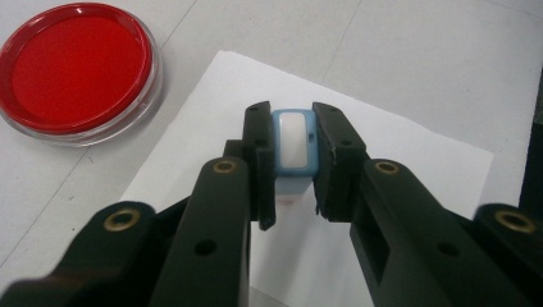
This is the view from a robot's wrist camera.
I'm trying to figure out if the small blue-and-white stamp @ x=292, y=143 or the spot at x=71, y=13 is closer to the camera. Which? the small blue-and-white stamp @ x=292, y=143
Please compute the straight-line distance between the spot at x=386, y=166 and the small blue-and-white stamp @ x=292, y=143. No need to be exact. Don't use digits. thirty-four millimetres
Work out how far the spot at x=284, y=265 is from the camera's viewpoint. No need to be exact. Don't use digits. one hundred nineteen millimetres
Camera-to-spot at x=424, y=73 range? No need to be exact. Don't use digits. one hundred fifty-one millimetres
